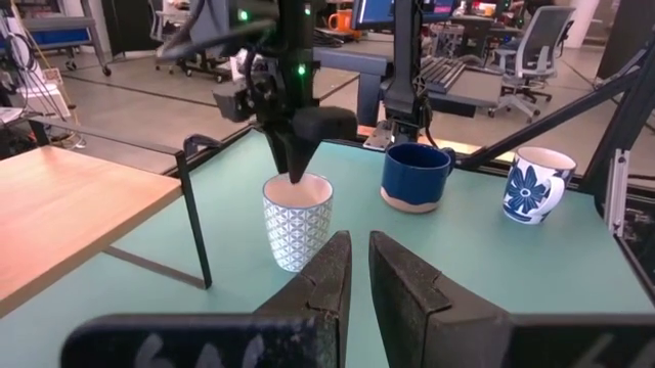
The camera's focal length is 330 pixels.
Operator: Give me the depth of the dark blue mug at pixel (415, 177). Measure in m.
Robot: 0.515 m.
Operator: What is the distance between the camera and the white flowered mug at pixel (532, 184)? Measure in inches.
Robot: 19.8 in.
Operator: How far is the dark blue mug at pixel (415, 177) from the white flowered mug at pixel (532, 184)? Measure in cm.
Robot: 17.9 cm.
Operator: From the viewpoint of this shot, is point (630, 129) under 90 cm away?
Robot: Yes.
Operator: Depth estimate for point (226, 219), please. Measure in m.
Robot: 0.513 m.
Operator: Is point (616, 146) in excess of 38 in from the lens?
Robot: No.
